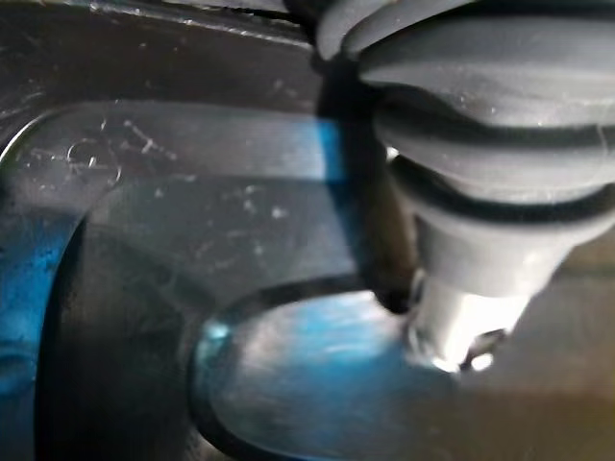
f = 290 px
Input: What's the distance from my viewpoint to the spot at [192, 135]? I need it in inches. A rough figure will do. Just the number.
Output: 4
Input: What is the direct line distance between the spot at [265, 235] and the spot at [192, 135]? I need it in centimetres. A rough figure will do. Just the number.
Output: 5
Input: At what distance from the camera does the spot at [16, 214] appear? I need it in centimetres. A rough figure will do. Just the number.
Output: 11
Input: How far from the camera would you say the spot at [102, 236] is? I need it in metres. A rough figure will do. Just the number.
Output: 0.12
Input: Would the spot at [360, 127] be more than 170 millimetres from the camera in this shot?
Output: no
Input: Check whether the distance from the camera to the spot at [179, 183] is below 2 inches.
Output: no
